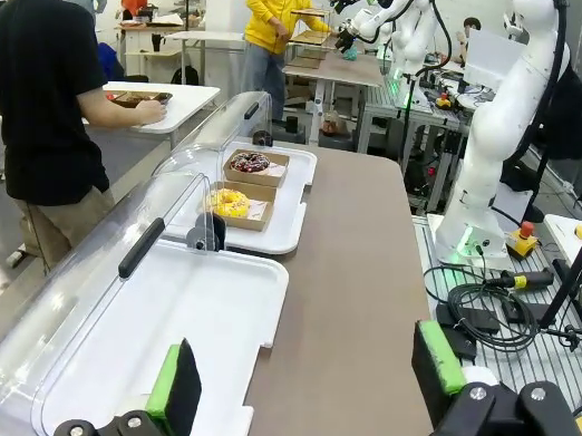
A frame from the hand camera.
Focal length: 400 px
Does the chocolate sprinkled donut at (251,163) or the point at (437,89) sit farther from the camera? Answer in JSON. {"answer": "point at (437,89)"}
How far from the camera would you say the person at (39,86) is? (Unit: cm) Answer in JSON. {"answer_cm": 78.9}
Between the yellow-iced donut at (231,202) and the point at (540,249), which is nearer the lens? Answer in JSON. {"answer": "yellow-iced donut at (231,202)"}
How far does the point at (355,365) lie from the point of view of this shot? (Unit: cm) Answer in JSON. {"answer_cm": 56.4}
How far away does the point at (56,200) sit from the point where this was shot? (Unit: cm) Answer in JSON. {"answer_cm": 97.1}
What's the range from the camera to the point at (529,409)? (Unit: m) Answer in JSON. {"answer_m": 0.078}
